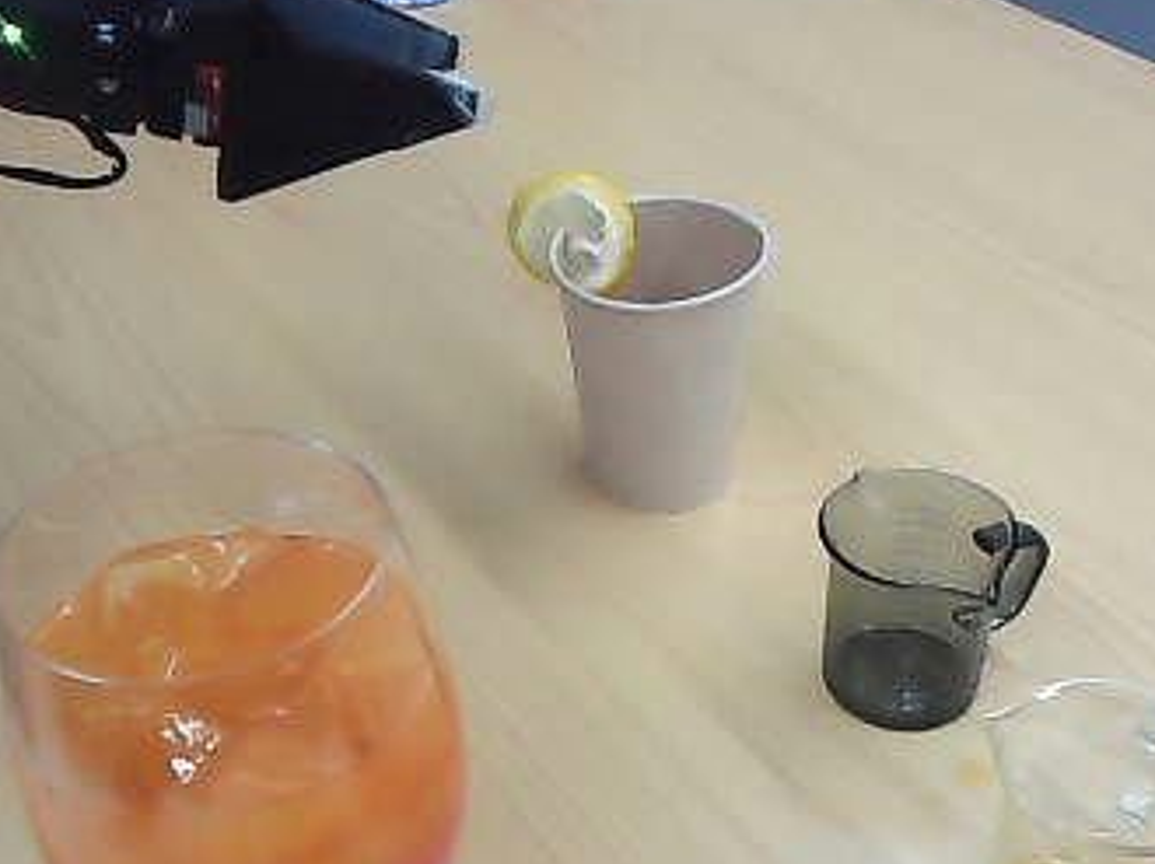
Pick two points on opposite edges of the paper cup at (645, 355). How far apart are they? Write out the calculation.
Actual size: about 10.9 cm
Endpoints: (620, 501), (674, 198)
Size in the image = sqrt((674 - 620)^2 + (501 - 198)^2) = 308 px
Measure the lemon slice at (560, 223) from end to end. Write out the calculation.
Actual size: about 4.3 cm
Endpoints: (509, 209), (631, 243)
Size in the image = sqrt((631 - 509)^2 + (243 - 209)^2) = 127 px
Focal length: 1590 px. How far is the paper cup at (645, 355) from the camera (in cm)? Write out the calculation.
Distance from the camera = focal length * actual size / size in the image = 1590 * 10.9 / 308 = 56.3 cm
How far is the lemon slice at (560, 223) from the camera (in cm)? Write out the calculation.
Distance from the camera = focal length * actual size / size in the image = 1590 * 4.3 / 127 = 53.8 cm
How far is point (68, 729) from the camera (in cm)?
24.1
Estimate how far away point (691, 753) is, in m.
0.489
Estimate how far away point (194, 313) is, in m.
0.696
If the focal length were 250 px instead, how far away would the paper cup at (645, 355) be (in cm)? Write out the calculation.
Distance from the camera = focal length * actual size / size in the image = 250 * 10.9 / 308 = 8.8 cm
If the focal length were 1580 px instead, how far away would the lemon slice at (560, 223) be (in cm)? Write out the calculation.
Distance from the camera = focal length * actual size / size in the image = 1580 * 4.3 / 127 = 53.5 cm
